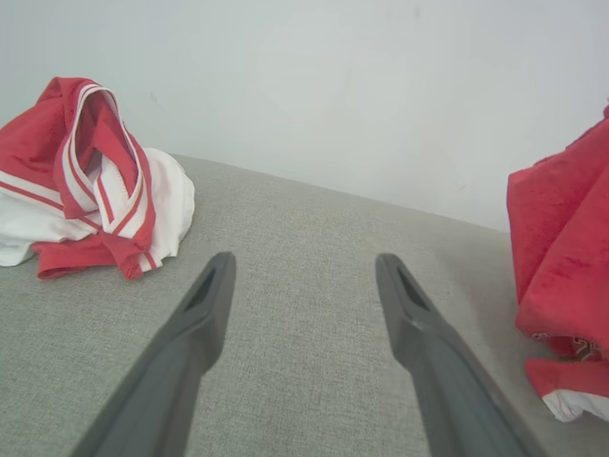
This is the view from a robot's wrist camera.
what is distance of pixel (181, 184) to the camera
309 millimetres.
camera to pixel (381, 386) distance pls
217 millimetres.
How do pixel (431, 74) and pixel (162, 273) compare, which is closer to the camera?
Pixel (162, 273).
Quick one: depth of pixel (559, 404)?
224 millimetres.
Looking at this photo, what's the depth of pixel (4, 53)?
618 millimetres.
